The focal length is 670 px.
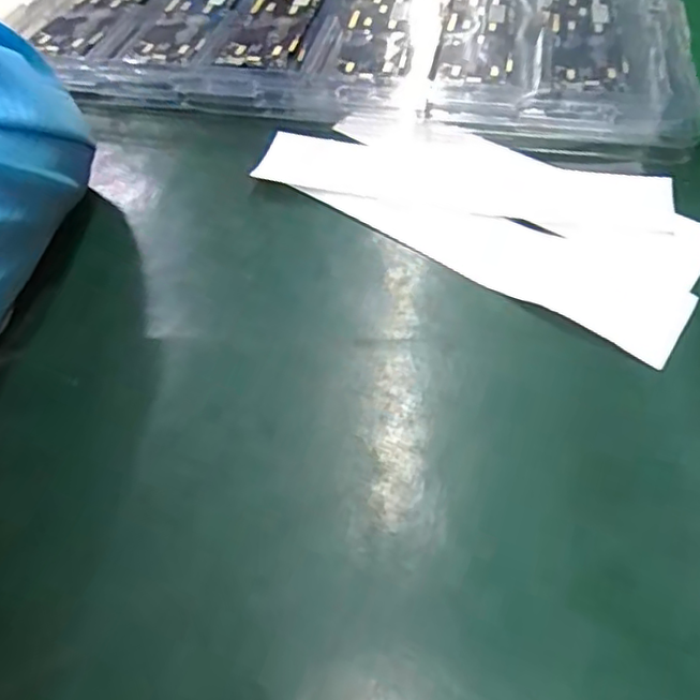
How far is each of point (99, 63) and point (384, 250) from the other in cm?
22.0

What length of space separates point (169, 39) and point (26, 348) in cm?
24.0

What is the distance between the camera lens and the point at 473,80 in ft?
1.255

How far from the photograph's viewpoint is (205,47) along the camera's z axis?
0.415 m

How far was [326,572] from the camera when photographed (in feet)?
0.782

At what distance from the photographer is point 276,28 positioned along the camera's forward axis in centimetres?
42.4

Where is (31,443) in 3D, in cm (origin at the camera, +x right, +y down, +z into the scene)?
(-12.3, 3.5, 27.2)

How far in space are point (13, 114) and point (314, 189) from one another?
0.144m

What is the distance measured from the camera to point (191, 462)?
26.7cm

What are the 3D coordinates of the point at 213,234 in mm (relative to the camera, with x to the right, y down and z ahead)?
(-70, -61, 344)

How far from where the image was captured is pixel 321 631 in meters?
0.227

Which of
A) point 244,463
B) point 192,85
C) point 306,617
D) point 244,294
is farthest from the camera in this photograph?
point 192,85

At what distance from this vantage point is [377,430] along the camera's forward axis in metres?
0.268

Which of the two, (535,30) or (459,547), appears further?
(535,30)

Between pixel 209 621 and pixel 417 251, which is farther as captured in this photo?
pixel 417 251

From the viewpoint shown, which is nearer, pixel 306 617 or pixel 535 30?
pixel 306 617

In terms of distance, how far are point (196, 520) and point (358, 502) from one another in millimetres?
58

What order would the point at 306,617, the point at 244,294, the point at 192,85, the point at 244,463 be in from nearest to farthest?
the point at 306,617
the point at 244,463
the point at 244,294
the point at 192,85

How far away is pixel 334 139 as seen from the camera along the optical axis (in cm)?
37.8

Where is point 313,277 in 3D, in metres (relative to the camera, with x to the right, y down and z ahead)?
(-0.017, -0.035, 0.317)

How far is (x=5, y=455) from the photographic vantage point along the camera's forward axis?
0.870 feet

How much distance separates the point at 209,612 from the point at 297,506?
44mm
